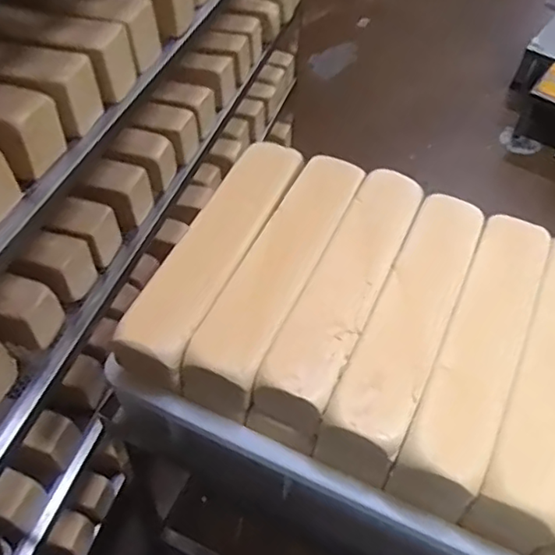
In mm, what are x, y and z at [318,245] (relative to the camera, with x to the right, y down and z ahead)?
(46, -35, 651)

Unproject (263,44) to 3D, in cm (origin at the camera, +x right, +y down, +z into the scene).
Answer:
(-2.8, -44.8, 111.6)

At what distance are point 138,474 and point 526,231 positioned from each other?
2.609ft

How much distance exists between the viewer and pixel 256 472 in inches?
45.80

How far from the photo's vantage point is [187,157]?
3.049 feet

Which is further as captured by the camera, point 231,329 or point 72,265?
point 72,265

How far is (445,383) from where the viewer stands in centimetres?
55.6

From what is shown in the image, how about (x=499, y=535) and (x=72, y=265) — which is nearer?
(x=499, y=535)

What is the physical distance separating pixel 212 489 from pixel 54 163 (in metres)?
0.76

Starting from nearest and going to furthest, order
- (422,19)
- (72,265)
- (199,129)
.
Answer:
(72,265) → (199,129) → (422,19)

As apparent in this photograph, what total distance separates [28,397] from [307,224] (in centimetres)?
37.3

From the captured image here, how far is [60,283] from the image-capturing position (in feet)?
2.33

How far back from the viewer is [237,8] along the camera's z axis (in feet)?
3.30

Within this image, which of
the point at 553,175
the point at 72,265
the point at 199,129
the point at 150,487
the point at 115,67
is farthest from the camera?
the point at 553,175

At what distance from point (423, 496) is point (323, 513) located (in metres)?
0.68

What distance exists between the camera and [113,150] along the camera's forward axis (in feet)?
2.63

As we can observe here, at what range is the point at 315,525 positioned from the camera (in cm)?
117.3

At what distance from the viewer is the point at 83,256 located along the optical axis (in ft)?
2.44

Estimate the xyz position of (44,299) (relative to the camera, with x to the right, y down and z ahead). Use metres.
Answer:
(-0.274, 0.026, 0.685)

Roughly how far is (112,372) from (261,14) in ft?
2.54

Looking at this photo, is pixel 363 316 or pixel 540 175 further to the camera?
pixel 540 175

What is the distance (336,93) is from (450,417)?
1.63 meters

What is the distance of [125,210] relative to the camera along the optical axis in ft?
2.69
